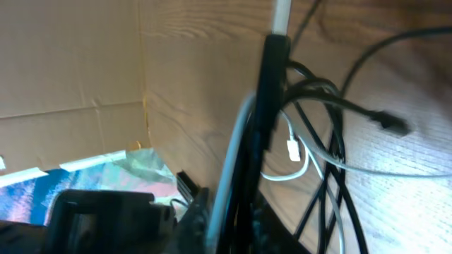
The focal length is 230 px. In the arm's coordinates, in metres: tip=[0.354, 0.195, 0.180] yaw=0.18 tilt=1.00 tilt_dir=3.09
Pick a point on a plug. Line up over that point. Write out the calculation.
Plug: pixel (394, 124)
Spot straight below the gripper: (408, 138)
Gap right in the image: about -0.011 m
Gap up in the image: about 0.010 m
Image right, in the arm's axes = (cos(yaw), sin(yaw)) = (cos(0.18), sin(0.18)) = (0.984, 0.179)
Image up, in the arm's axes = (-sin(yaw), cos(yaw)) = (-0.179, 0.984)
Move = gap right * image right + gap up * image up = -0.011 * (0.984, 0.179) + 0.010 * (-0.179, 0.984) = (-0.013, 0.008) m
Target = tip + move = (0.354, 0.195) + (-0.013, 0.008) = (0.341, 0.203) m
Length of the move = sqrt((-0.013)^2 + 0.008^2) = 0.015 m
Lined up to begin with (within 0.02 m)? 0.015 < 0.02, so yes
